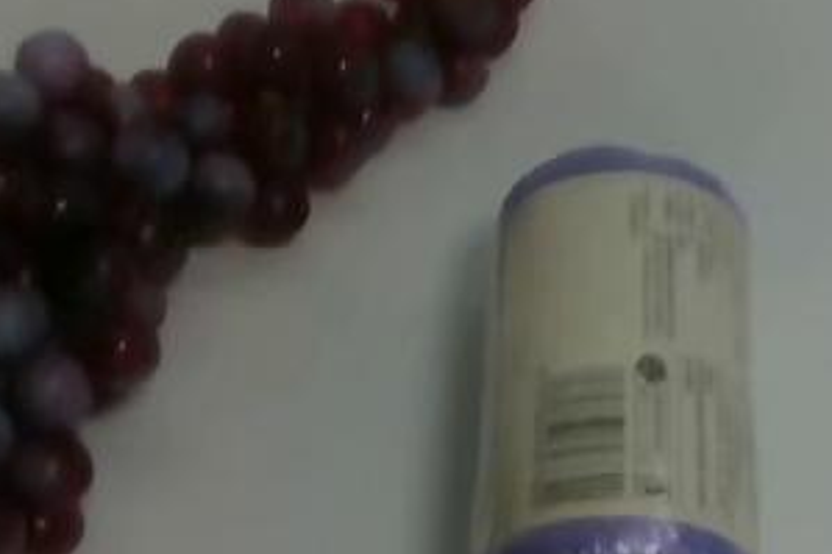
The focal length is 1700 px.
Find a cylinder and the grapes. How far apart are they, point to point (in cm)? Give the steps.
Cylinder: pixel (613, 413), depth ≈ 36.0 cm
Grapes: pixel (90, 268), depth ≈ 39.8 cm
Offset across the image ≈ 12.7 cm
Depth offset = 39.8 - 36.0 = 3.8 cm
Total distance = √(offset across the image² + depth offset²) = √(12.7² + 3.8²) = 13.3 cm
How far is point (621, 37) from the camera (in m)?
0.504
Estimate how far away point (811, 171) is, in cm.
47.7
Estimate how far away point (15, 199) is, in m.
0.404
